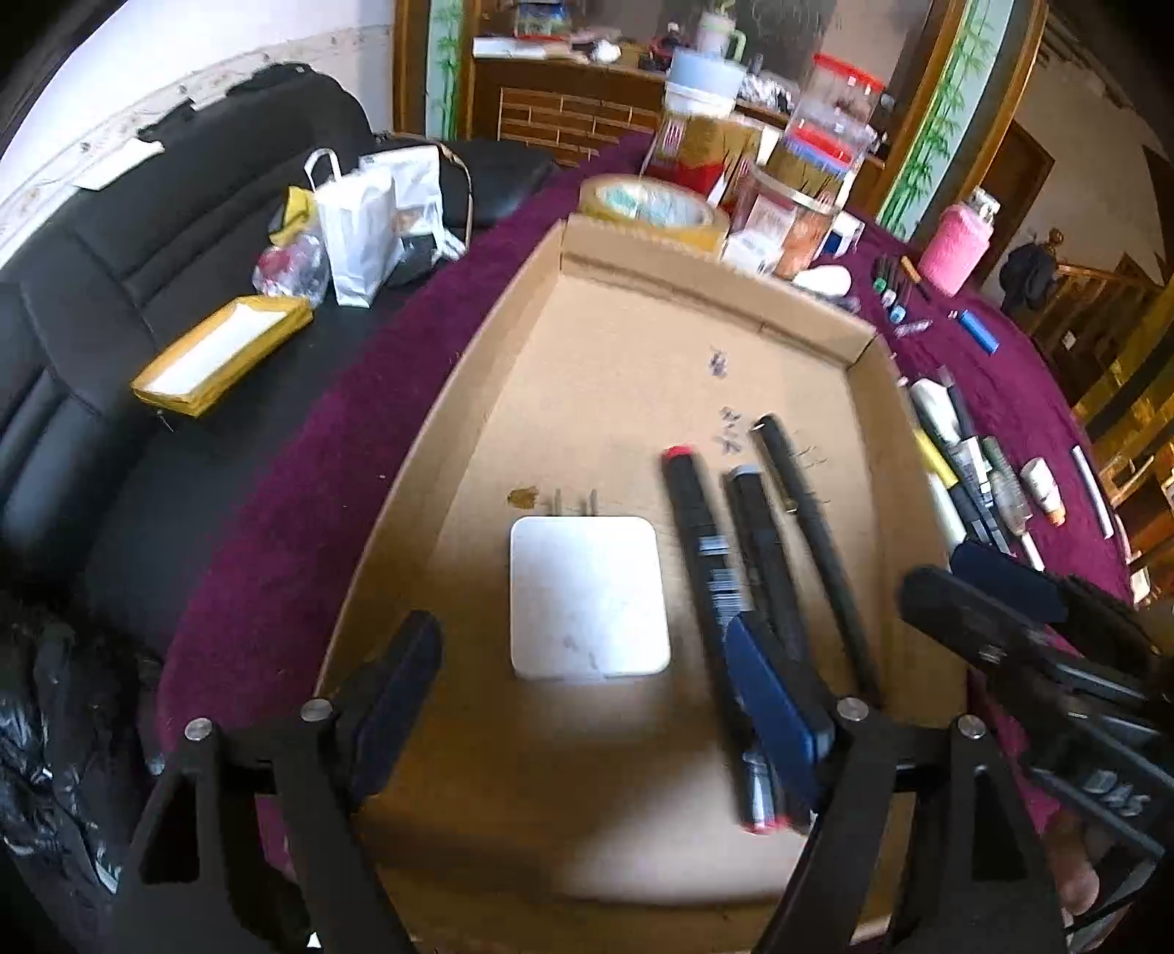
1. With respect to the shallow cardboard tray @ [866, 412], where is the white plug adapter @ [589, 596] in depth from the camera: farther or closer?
Closer.
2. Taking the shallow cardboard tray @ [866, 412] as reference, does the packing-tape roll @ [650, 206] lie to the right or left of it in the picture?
Left.
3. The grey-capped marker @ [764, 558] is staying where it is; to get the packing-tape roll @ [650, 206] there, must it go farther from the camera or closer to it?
Closer.
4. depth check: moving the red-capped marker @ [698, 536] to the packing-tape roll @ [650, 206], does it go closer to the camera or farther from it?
Farther.
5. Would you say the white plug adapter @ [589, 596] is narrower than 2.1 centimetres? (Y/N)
N.
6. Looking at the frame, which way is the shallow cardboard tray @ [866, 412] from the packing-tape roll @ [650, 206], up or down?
Down.
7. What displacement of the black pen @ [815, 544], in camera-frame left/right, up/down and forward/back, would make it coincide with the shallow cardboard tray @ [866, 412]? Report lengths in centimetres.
6.8 centimetres to the right, then 6.9 centimetres up, then 5.1 centimetres forward.
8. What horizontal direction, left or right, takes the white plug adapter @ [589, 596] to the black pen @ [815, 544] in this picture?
Right.
